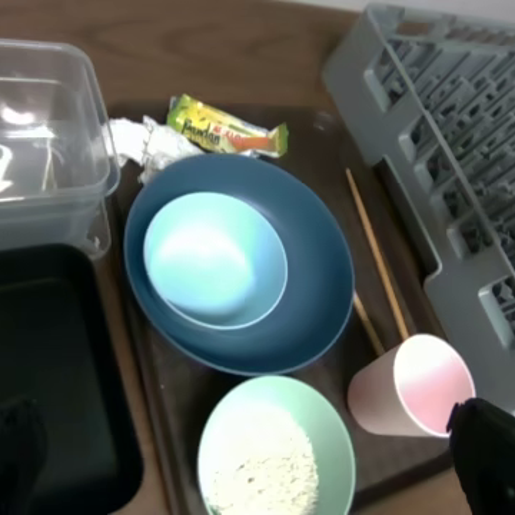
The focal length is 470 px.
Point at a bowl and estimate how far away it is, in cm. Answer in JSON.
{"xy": [213, 255], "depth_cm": 41.6}
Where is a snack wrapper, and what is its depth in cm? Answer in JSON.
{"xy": [208, 126], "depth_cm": 47.2}
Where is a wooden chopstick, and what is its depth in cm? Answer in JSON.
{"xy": [361, 206], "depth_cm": 52.2}
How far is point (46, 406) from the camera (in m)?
0.33
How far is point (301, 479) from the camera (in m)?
0.35
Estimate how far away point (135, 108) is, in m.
0.46
